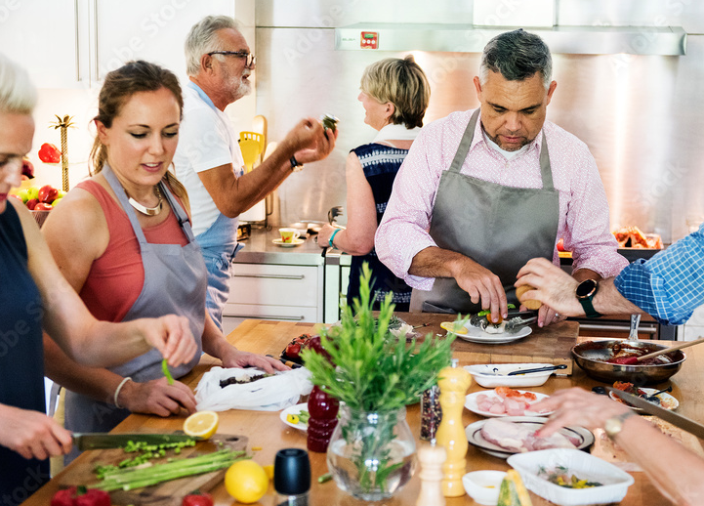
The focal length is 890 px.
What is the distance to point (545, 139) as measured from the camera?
9.69ft

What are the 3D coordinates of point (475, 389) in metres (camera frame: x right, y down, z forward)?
(0.30, 0.34, 2.21)

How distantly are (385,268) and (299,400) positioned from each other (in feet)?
4.25

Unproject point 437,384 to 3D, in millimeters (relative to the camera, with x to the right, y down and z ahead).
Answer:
(160, 243, 1660)

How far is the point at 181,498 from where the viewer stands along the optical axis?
1578mm

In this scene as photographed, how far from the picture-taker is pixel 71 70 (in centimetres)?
440

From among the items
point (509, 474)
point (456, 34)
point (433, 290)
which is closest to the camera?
point (509, 474)

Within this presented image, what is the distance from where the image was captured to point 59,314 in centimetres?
194

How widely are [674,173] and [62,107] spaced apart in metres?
3.26

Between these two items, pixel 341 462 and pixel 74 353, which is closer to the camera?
pixel 341 462

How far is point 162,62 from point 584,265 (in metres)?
2.41

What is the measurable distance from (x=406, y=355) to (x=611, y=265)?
4.92 feet

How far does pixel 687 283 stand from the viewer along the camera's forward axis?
2061 millimetres

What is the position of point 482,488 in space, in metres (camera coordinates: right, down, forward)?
(0.23, 0.42, 1.60)

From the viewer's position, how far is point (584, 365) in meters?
2.26

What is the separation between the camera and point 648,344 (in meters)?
2.48

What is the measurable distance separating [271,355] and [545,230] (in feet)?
3.40

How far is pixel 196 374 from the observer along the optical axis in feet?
7.61

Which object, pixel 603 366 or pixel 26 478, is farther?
pixel 603 366

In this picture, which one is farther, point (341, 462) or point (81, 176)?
point (81, 176)

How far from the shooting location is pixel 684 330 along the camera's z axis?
4044 mm

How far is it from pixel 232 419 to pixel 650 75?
3347 millimetres

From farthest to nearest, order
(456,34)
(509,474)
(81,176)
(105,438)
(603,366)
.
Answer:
(81,176), (456,34), (603,366), (105,438), (509,474)
